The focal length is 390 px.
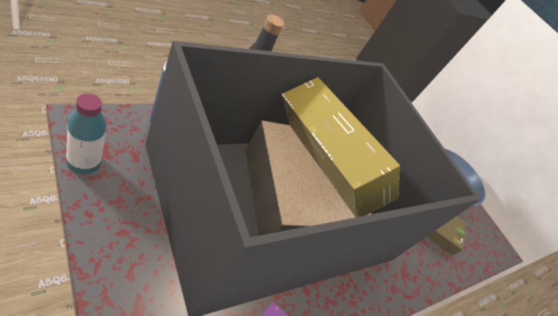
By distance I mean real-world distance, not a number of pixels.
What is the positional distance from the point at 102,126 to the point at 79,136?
0.032 metres

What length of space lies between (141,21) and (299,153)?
6.431 ft

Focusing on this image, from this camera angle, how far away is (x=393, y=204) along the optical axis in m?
0.711

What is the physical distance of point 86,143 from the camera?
0.531 metres

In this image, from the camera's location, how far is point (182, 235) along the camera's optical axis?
520 mm

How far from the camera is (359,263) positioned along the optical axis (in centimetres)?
63.9

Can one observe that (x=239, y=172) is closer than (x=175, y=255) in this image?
No

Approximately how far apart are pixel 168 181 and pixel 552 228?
864 mm

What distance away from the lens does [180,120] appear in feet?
1.641

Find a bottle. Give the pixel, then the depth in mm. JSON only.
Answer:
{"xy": [85, 135], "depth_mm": 518}

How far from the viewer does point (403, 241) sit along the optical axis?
627 millimetres

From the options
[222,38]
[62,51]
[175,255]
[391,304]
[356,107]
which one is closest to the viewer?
[175,255]

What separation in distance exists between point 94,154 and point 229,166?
0.232 metres

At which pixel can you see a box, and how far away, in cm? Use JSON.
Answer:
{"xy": [342, 148], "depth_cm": 54.7}

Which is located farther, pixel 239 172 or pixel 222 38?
pixel 222 38

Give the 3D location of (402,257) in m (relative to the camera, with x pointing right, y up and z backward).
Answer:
(0.239, -0.193, -0.747)

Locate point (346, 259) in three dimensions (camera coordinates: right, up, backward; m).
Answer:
(0.100, -0.150, -0.573)

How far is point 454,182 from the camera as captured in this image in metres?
0.606

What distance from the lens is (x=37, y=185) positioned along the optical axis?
1428 millimetres
